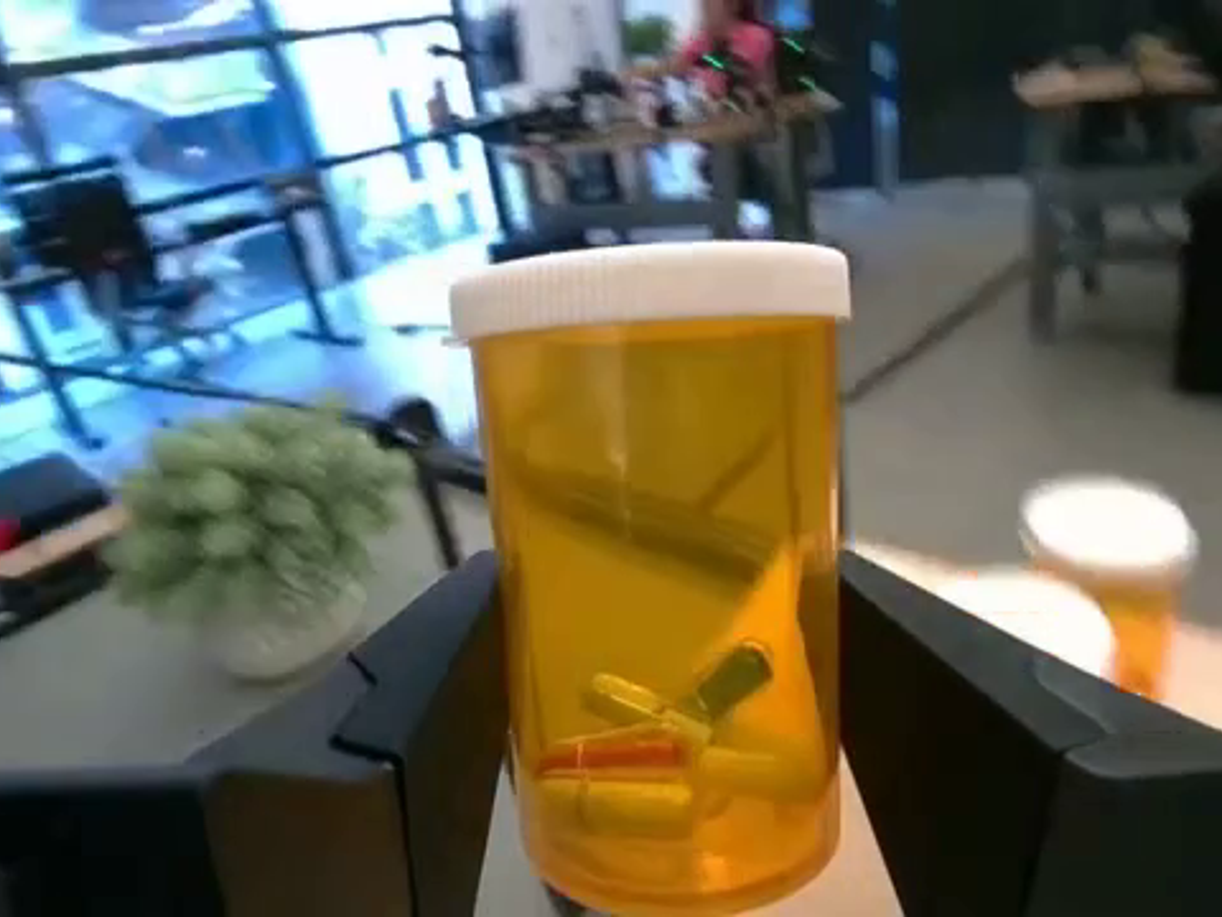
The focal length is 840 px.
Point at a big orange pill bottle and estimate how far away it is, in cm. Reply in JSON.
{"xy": [663, 574], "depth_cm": 8.1}
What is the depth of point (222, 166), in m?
3.686
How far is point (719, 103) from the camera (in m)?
3.003
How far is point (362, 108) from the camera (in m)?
3.991
